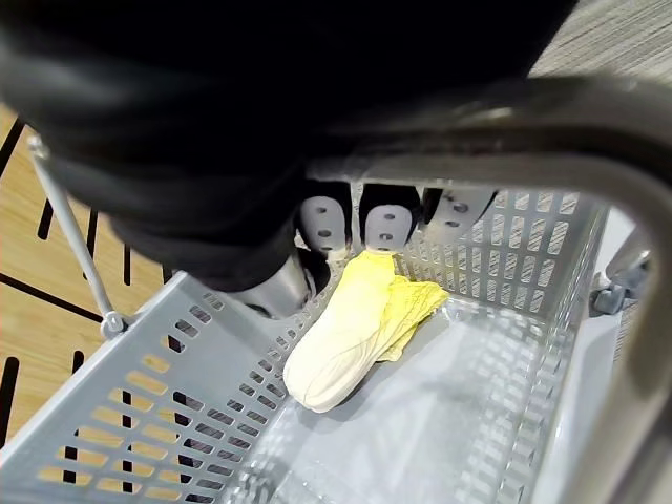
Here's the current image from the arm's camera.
In this image, the depth of pixel 395,235 is roughly 9.6 cm.
In this image, the depth of pixel 129,224 is roughly 6.3 cm.
In this image, the depth of pixel 426,445 is roughly 25.9 cm.
In this image, the depth of pixel 300,268 is roughly 9.9 cm.
In this image, the depth of pixel 289,458 is roughly 29.0 cm.
In this image, the depth of pixel 537,208 is roughly 20.4 cm.
